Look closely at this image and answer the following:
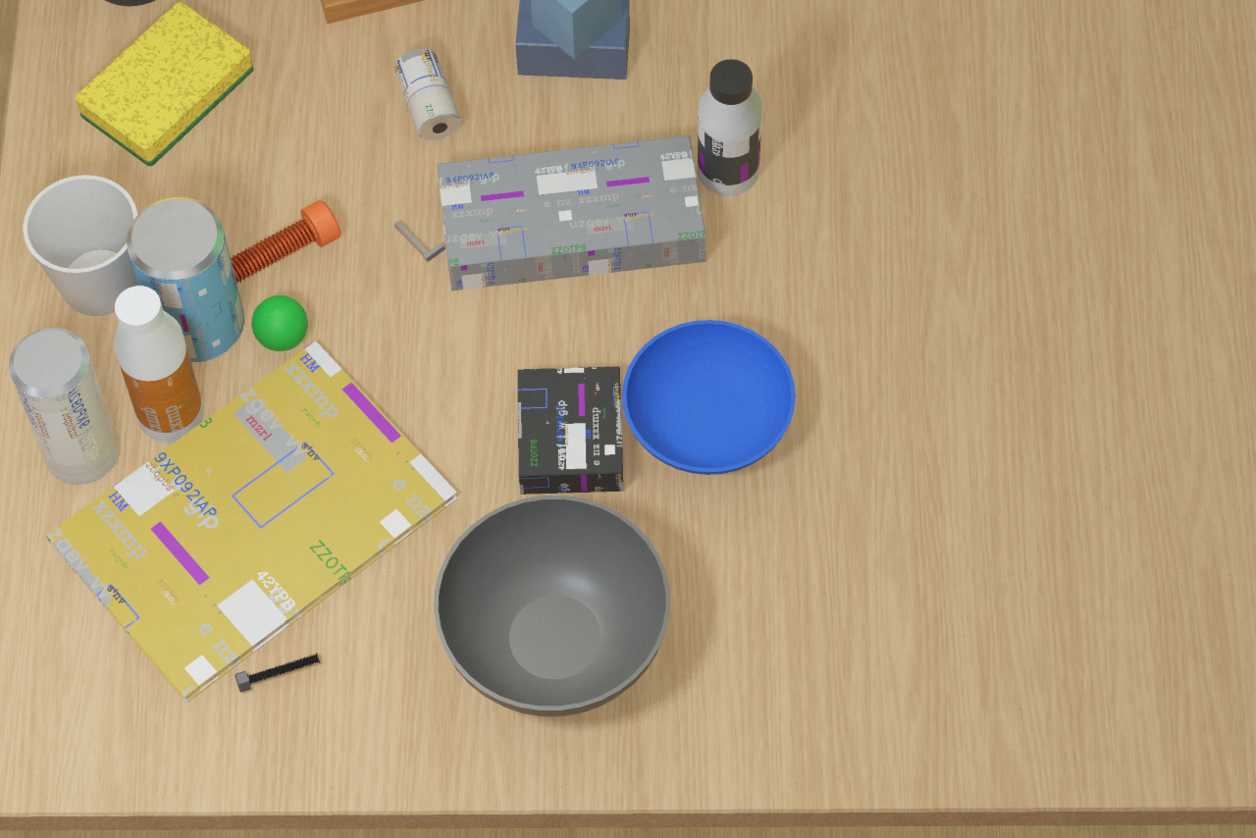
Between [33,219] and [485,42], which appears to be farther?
[485,42]

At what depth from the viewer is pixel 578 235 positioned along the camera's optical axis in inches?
84.50

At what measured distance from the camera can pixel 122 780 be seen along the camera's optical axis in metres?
1.993

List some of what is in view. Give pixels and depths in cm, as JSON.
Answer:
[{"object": "bowl", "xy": [708, 396], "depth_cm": 211.9}, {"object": "box", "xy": [569, 430], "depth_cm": 207.9}]

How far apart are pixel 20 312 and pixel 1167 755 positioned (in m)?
0.863

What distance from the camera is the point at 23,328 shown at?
2.156 meters

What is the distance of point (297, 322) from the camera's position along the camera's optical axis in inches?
83.42

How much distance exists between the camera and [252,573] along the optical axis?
2052mm

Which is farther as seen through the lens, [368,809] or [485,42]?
[485,42]

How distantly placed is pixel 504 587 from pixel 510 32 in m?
0.465

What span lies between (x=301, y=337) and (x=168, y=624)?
0.759ft

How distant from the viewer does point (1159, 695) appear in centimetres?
201.2

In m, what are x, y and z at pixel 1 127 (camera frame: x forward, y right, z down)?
(3.200, -0.665, -0.310)

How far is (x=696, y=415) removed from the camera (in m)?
2.112

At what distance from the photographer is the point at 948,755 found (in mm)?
1994

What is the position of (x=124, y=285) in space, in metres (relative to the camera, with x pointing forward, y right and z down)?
(2.134, -0.357, -0.095)

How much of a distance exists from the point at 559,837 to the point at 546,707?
0.894 m

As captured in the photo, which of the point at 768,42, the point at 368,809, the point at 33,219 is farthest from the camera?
the point at 768,42
